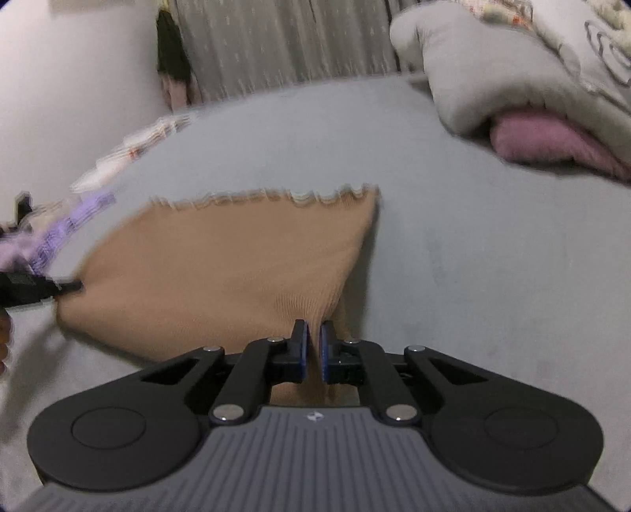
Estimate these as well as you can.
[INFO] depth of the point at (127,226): 35 cm
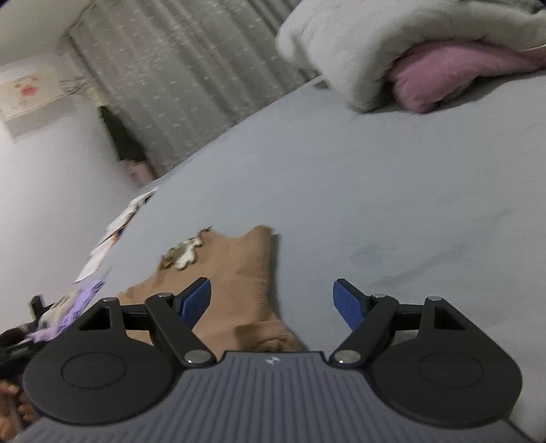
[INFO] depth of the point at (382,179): 23 cm
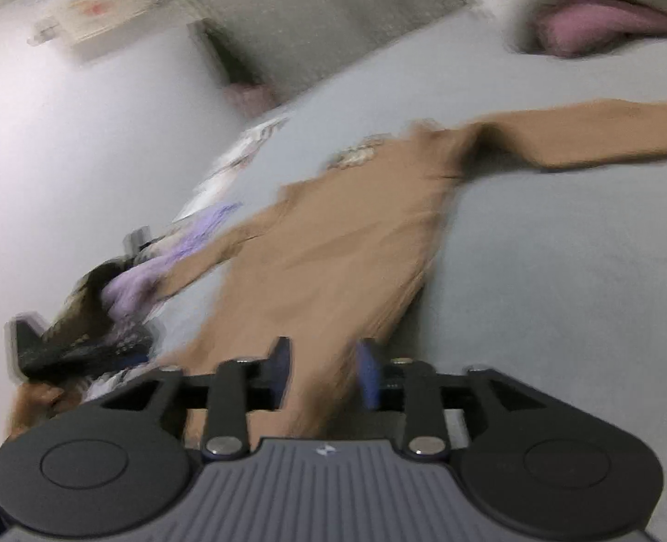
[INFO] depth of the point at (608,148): 23 cm
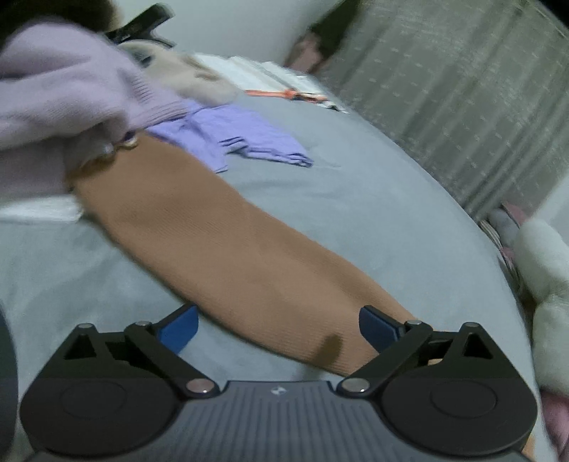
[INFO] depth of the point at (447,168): 177 cm
